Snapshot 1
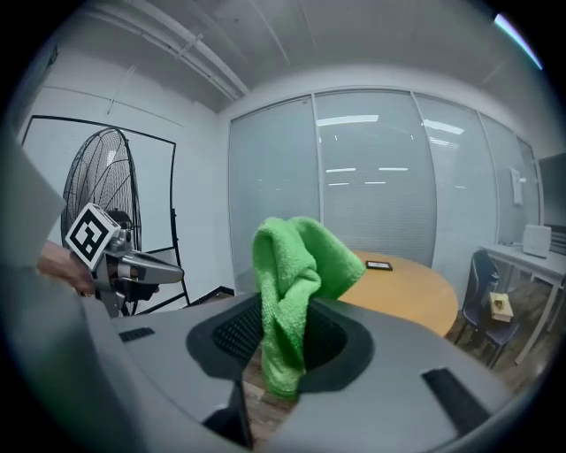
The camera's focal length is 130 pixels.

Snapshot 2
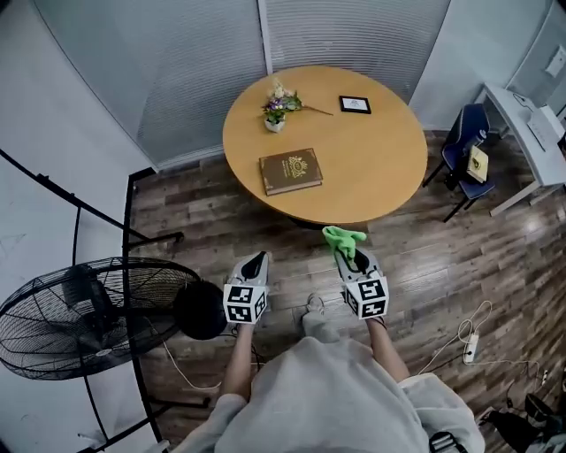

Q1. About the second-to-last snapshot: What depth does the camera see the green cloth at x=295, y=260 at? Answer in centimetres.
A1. about 9.4 cm

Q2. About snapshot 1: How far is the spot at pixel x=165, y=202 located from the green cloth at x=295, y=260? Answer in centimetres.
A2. about 146.4 cm

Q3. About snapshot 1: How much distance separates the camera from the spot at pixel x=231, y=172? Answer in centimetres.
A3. about 149.3 cm

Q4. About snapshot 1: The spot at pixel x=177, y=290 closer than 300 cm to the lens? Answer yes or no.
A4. yes

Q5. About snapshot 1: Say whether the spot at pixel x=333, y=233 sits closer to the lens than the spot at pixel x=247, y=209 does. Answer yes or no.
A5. yes

